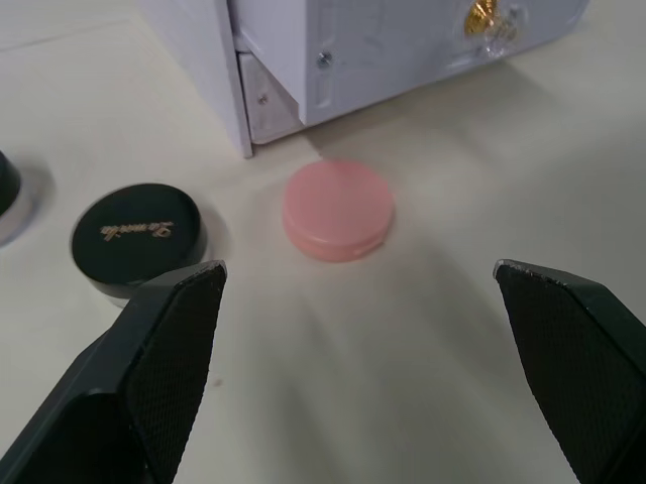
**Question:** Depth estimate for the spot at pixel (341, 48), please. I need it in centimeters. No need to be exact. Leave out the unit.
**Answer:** 14

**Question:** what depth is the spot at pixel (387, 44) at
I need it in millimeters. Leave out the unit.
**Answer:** 150

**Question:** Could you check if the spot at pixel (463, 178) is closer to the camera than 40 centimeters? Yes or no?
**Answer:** yes

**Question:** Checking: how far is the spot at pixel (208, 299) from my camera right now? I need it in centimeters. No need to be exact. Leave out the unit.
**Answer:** 9

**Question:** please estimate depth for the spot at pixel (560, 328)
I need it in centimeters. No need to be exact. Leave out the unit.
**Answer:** 7

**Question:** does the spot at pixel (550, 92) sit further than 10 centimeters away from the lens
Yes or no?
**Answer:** yes

